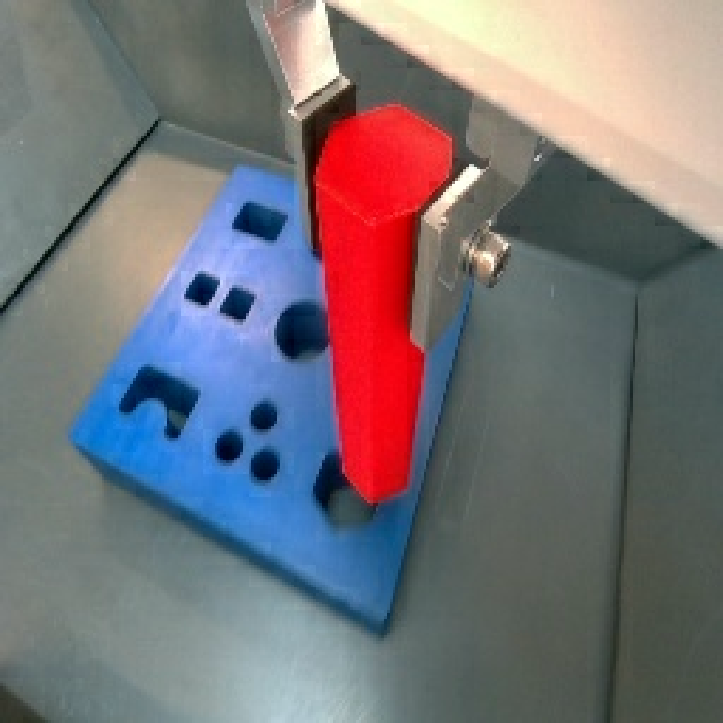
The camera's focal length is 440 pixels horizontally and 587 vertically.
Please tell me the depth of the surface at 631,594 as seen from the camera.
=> 27.5 cm
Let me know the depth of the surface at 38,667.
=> 27.7 cm
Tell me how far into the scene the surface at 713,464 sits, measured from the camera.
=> 26.4 cm
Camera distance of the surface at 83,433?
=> 29.0 cm
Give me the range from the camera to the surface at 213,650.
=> 27.9 cm
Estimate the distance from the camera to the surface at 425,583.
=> 29.3 cm
